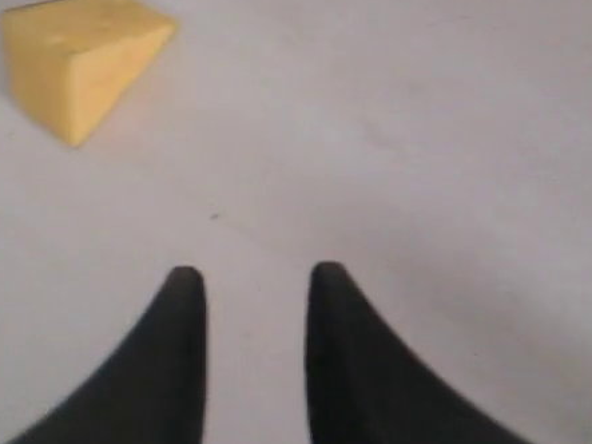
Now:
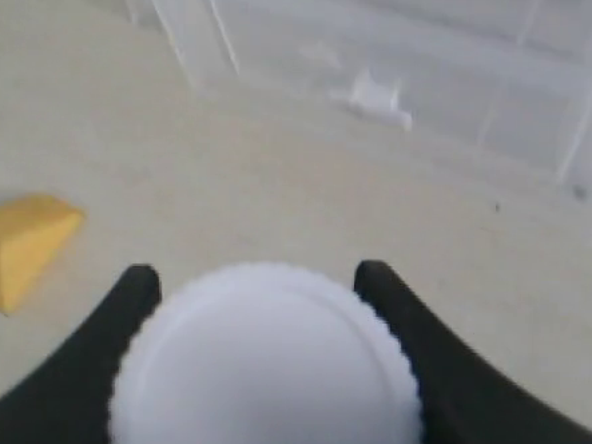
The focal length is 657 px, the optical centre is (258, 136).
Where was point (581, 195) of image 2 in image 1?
out of view
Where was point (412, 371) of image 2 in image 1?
moved
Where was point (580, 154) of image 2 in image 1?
out of view
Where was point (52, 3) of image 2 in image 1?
out of view
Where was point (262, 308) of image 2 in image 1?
moved
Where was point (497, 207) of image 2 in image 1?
out of view
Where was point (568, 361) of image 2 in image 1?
out of view
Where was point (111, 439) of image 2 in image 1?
on the gripper
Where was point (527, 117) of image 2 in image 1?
out of view
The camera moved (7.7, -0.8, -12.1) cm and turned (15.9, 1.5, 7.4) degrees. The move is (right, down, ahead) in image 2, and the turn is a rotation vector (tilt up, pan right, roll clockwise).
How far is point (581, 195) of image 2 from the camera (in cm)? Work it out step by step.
Same point in image 1: out of view, so can't triangulate
Depth ≈ 37.5 cm
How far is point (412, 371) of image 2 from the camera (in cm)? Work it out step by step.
Same point in image 1: it moved, so can't triangulate
Depth ≈ 8.3 cm
